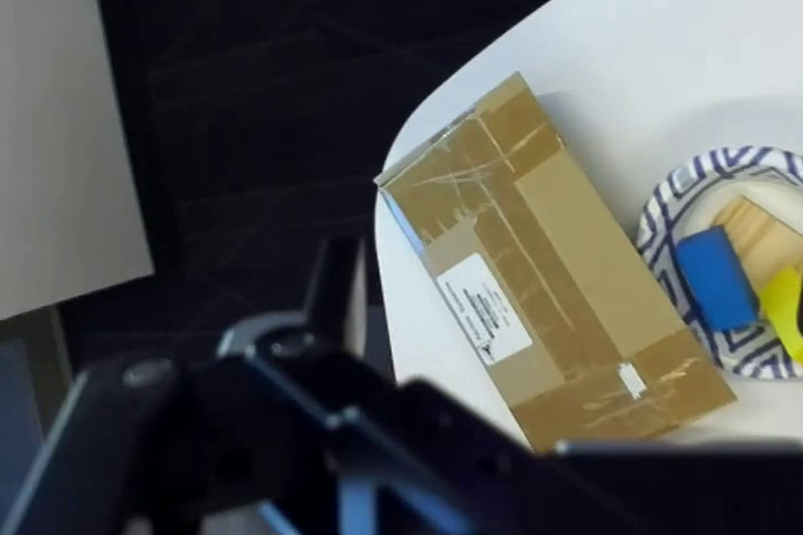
Can you confirm whether the blue block at (724, 298) is narrower than 2 cm? Write 1 for yes and 0 for no.
0
The camera is staying still. Which way should the patterned plate at (749, 353) move so it's centred from side to side in the photo?
left
When the blue block at (724, 298) is moved to the brown box at (601, 370), does it go right or left in the photo?
left
Measured from the camera's view, what's the offset of the brown box at (601, 370) from the yellow block at (779, 295) in left/right, up/down and forward/back? I need it in centimetres.
left: 11.3 cm, down: 5.2 cm and forward: 1.2 cm
